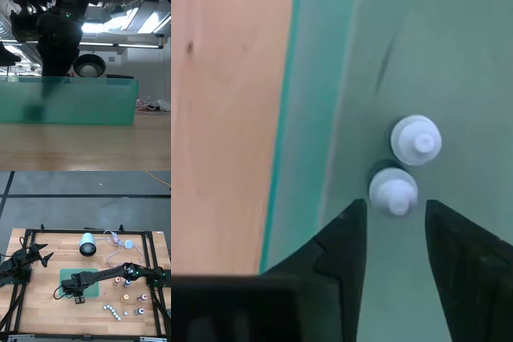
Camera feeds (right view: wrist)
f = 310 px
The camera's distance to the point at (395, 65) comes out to 13.5 cm.
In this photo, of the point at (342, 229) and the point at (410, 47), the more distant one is the point at (410, 47).
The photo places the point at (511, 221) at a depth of 14.0 cm.
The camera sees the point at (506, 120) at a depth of 13.4 cm.
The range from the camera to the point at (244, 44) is 13.9 cm.
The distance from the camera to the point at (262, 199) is 14.9 cm.
